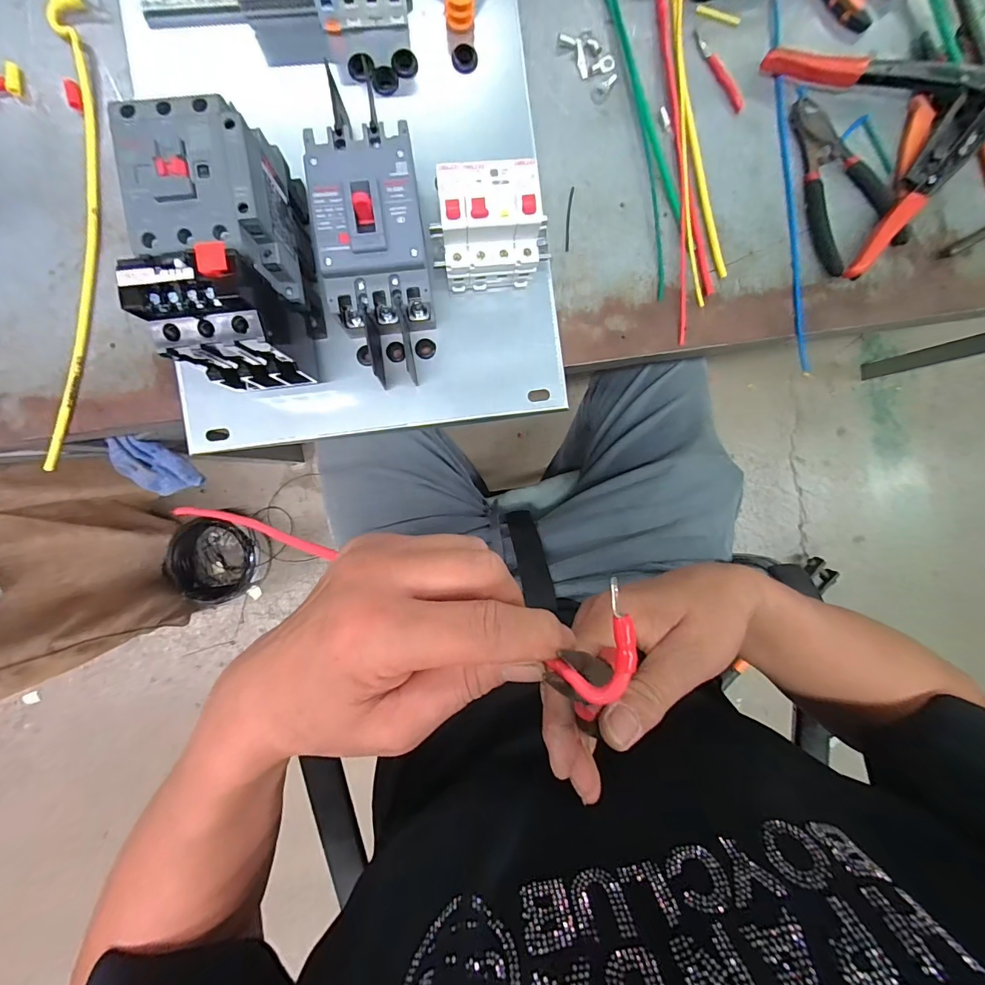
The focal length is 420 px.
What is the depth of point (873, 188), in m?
0.382
